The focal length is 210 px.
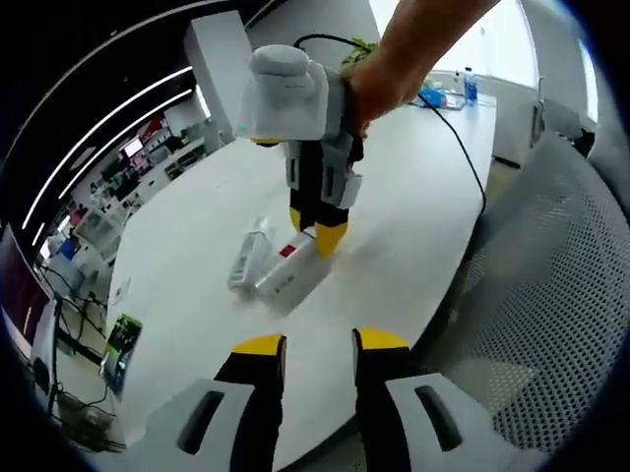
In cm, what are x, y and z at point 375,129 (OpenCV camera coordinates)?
(16.7, -31.6, 54.3)

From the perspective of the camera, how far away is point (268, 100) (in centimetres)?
10.6

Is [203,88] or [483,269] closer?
[483,269]

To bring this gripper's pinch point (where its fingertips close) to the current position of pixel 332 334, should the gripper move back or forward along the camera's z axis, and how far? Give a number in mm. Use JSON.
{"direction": "forward", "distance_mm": 49}

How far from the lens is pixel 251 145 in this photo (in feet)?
2.573

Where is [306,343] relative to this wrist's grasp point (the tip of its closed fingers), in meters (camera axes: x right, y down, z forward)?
(-0.009, 0.047, 0.048)

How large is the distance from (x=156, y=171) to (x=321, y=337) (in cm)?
257.3

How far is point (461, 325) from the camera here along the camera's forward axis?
142mm

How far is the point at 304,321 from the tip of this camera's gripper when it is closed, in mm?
74

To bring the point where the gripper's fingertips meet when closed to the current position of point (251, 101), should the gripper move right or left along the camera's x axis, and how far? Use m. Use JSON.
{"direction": "left", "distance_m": 0.041}

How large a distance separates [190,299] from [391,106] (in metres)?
0.328

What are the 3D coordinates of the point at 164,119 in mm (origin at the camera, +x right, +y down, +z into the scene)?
(-4049, -3074, 3707)

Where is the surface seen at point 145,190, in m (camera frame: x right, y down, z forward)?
(-1.822, -0.484, 1.586)

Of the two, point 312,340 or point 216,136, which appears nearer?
point 312,340

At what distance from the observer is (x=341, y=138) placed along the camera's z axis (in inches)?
5.87

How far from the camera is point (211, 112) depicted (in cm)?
237.4

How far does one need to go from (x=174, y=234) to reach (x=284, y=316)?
1.230 ft

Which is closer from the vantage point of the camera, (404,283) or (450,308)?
(450,308)

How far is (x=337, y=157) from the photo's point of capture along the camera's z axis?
16.1 cm

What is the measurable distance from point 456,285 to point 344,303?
117mm

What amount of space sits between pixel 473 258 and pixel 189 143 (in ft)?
13.547

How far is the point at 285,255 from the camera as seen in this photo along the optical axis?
204mm

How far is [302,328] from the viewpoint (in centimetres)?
18.5

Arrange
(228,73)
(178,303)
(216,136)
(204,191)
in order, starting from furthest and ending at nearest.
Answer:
(228,73) > (216,136) > (204,191) > (178,303)

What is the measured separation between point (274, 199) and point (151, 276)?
0.302 m

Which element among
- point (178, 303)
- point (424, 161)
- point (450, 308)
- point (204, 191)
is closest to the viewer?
point (450, 308)

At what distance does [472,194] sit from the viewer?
253 mm
